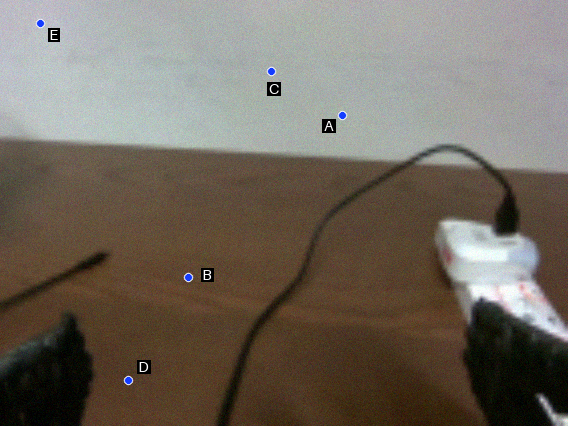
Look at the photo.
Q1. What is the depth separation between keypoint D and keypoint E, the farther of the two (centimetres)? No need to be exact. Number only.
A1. 28

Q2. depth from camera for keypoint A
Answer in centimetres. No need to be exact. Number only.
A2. 58

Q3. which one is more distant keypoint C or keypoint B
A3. keypoint C

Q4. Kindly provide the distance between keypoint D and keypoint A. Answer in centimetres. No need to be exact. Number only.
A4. 46

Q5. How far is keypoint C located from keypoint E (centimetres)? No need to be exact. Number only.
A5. 35

